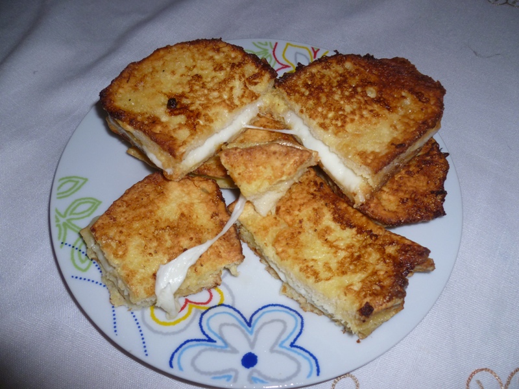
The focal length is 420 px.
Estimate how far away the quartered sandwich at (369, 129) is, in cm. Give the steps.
Opposite edges: (283, 74), (382, 185)
True span ~ 8.8 cm
Span in pixels = sqrt((382 - 283)**2 + (185 - 74)**2) = 149 px
Depth = focal length * true span / span in pixels = 420 * 8.8 / 149 = 24.8 cm
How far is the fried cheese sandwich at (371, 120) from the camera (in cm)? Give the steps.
Opposite edges: (296, 67), (397, 167)
True span ~ 8.5 cm
Span in pixels = sqrt((397 - 296)**2 + (167 - 67)**2) = 142 px
Depth = focal length * true span / span in pixels = 420 * 8.5 / 142 = 25.1 cm
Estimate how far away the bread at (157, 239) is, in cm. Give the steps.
Opposite edges: (89, 256), (225, 202)
True span ~ 8.2 cm
Span in pixels = sqrt((225 - 89)**2 + (256 - 202)**2) = 146 px
Depth = focal length * true span / span in pixels = 420 * 8.2 / 146 = 23.6 cm
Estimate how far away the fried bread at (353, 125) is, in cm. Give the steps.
Opposite edges: (283, 75), (383, 184)
True span ~ 8.8 cm
Span in pixels = sqrt((383 - 283)**2 + (184 - 75)**2) = 148 px
Depth = focal length * true span / span in pixels = 420 * 8.8 / 148 = 25.0 cm
